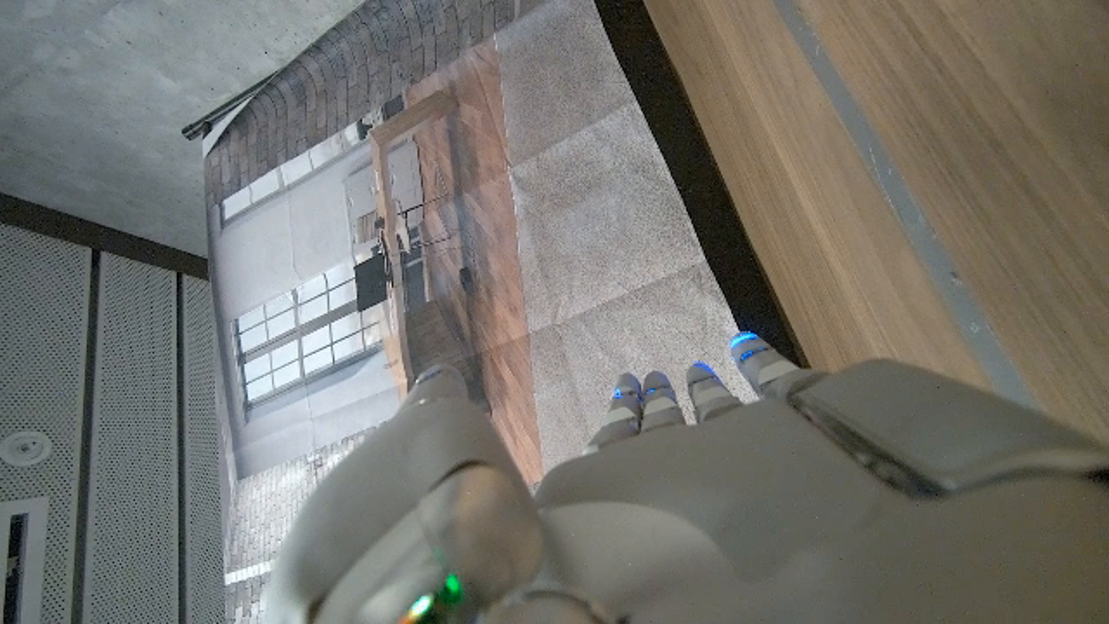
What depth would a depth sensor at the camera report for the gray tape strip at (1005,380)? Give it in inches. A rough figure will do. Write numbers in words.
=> seven inches
